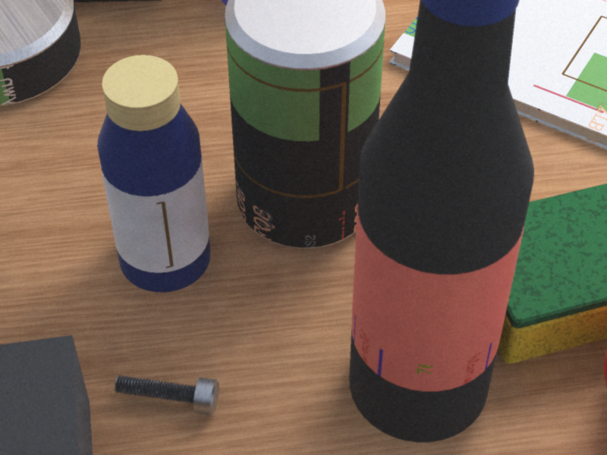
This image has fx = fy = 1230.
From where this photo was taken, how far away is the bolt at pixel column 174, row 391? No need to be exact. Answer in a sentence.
The camera's distance to the bolt at pixel column 174, row 391 comes out to 516 mm.
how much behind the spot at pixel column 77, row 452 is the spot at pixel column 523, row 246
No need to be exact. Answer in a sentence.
The offset in depth of the spot at pixel column 523, row 246 relative to the spot at pixel column 77, row 452 is 82 mm.
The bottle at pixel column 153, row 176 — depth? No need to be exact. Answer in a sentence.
The bottle at pixel column 153, row 176 has a depth from the camera of 501 mm.
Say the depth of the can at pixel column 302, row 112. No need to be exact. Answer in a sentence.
In camera coordinates, the can at pixel column 302, row 112 has a depth of 503 mm.
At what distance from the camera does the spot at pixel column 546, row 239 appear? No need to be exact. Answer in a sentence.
The depth of the spot at pixel column 546, row 239 is 537 mm.
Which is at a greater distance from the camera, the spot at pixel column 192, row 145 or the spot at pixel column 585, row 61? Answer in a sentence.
Depth comparison of the spot at pixel column 192, row 145 and the spot at pixel column 585, row 61: the farther is the spot at pixel column 585, row 61.
